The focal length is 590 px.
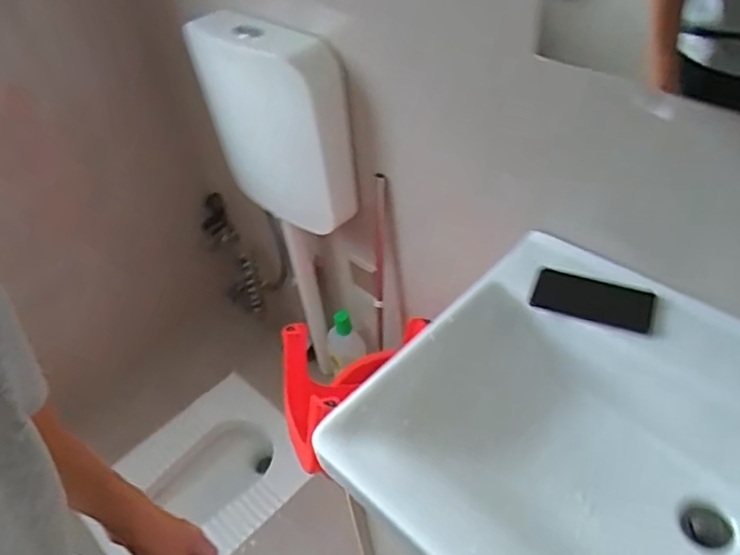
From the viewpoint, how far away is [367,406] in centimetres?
76.3

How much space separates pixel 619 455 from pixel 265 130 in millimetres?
844

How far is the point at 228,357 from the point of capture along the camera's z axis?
6.450ft

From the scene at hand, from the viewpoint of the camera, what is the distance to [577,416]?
797 millimetres

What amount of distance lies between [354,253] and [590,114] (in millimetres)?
750

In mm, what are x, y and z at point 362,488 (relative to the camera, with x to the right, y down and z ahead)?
(-8, 241, 674)

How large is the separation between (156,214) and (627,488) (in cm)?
176.3

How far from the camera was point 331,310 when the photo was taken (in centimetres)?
167.2

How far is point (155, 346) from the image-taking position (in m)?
2.040

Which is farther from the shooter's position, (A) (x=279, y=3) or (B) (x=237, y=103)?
(A) (x=279, y=3)

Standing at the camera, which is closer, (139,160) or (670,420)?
(670,420)

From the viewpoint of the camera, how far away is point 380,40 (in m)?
1.170

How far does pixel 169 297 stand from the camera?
2.035m

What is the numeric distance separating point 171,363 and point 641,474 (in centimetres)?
160.0

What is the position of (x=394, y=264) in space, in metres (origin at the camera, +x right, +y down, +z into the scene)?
(0.055, -0.028, 1.305)

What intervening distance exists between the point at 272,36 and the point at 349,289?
2.138 feet

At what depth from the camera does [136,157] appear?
2098 mm

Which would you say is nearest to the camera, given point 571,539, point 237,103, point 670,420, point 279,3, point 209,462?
point 571,539

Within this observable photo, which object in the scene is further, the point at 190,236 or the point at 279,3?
the point at 190,236

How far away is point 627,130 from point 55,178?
6.913 ft

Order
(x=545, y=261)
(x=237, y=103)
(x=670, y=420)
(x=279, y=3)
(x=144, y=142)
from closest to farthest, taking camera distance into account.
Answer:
(x=670, y=420) < (x=545, y=261) < (x=237, y=103) < (x=279, y=3) < (x=144, y=142)

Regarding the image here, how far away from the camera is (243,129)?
119.9 cm

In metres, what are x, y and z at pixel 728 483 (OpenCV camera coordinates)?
(0.454, 0.261, 0.748)
